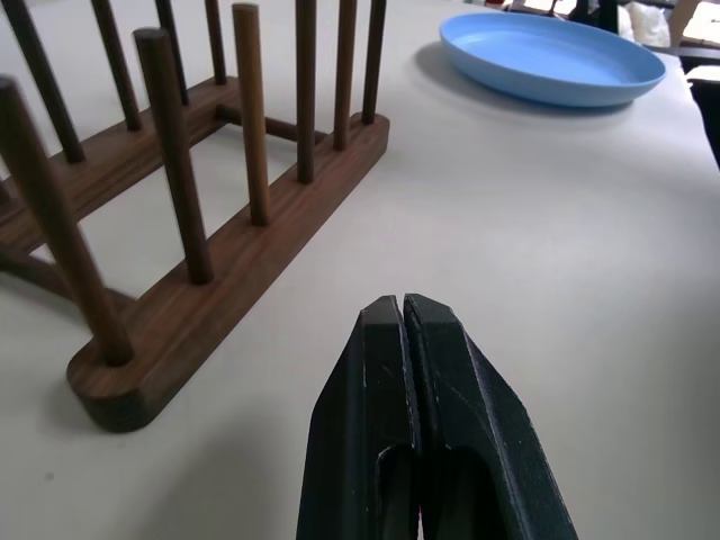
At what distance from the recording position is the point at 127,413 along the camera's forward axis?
0.418 ft

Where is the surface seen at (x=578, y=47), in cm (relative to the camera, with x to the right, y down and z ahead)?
(22.0, -22.6, 44.3)

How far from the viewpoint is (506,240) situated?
218mm

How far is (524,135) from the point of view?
0.31 m

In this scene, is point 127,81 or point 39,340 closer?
point 39,340

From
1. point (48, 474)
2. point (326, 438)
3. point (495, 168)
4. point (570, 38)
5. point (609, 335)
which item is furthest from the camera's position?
point (570, 38)

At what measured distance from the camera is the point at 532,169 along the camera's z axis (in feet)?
0.91

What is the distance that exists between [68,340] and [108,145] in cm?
11.1

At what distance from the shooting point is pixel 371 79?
23.8 centimetres

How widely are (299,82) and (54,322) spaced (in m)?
0.13

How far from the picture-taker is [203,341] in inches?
5.85

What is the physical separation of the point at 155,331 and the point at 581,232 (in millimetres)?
205

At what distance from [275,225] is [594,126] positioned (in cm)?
27.8

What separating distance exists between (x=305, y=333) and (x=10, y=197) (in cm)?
14.2

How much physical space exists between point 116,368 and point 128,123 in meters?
0.15

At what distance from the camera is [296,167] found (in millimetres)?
217

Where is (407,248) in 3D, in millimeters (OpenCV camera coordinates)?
(22, -11, 209)

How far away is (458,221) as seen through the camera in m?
0.23

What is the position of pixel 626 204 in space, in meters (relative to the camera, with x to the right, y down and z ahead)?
(0.155, -0.039, 0.256)

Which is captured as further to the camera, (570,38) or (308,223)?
(570,38)

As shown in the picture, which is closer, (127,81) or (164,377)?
(164,377)

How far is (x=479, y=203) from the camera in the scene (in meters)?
0.24

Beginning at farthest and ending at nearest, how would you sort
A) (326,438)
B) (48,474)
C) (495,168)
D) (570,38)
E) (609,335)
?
(570,38), (495,168), (609,335), (48,474), (326,438)
